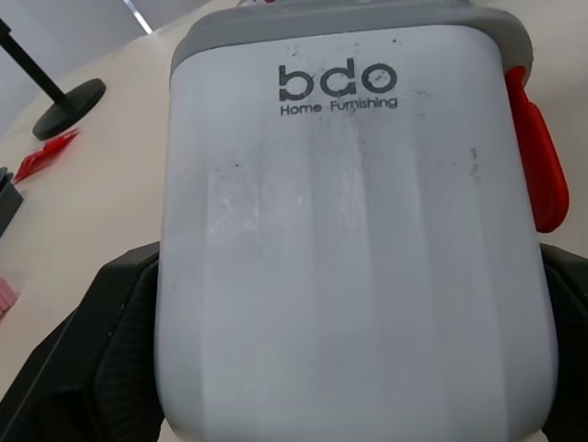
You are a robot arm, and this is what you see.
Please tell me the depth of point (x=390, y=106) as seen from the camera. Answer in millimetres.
75 millimeters
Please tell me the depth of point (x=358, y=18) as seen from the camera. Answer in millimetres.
83 millimeters
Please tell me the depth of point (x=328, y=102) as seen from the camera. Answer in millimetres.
77 millimeters
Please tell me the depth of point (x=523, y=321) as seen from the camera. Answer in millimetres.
65 millimeters
